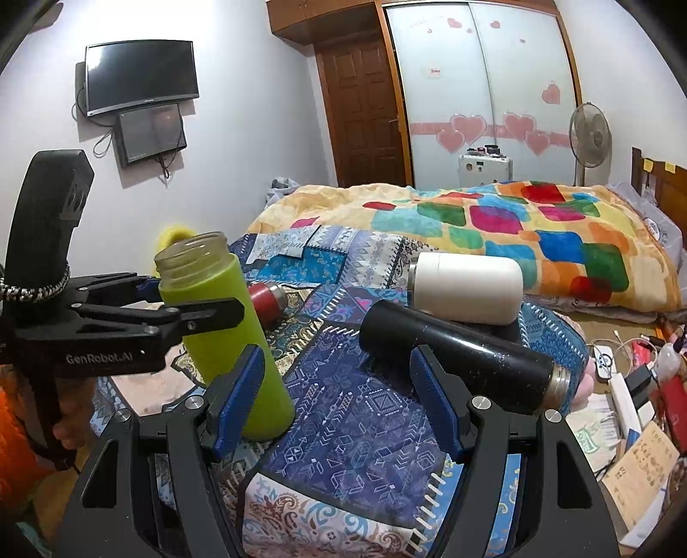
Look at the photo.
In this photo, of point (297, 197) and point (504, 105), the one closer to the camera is point (297, 197).
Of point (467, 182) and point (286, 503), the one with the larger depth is point (467, 182).
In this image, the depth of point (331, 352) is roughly 31.1cm.
